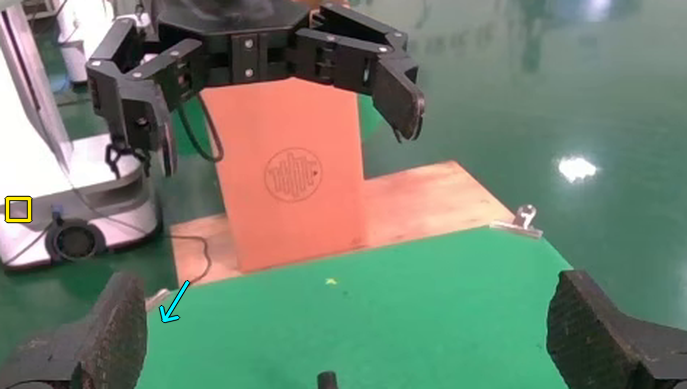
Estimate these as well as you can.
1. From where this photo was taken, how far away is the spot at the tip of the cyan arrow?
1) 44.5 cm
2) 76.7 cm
2) 76.7 cm
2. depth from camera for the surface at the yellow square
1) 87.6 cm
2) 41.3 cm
1) 87.6 cm
